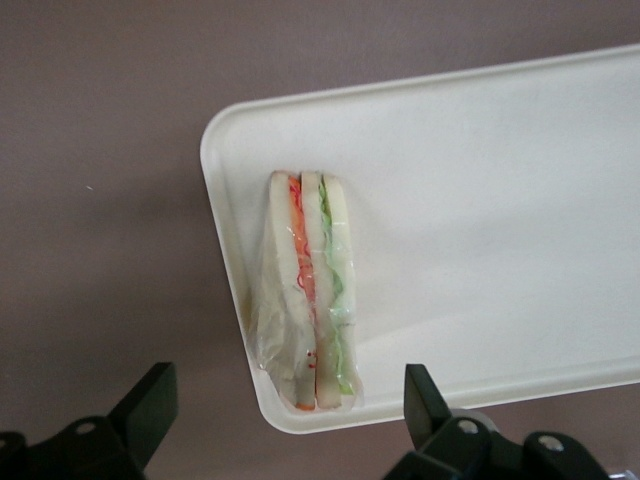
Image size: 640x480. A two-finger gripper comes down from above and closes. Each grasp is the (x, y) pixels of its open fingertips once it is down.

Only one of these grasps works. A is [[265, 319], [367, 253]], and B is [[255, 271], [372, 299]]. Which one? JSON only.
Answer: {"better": "B", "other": "slips"}

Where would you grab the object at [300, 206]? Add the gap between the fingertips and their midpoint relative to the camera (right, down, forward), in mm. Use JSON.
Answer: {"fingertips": [[246, 287], [382, 306]], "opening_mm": 87, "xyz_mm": [-4, 33, 247]}

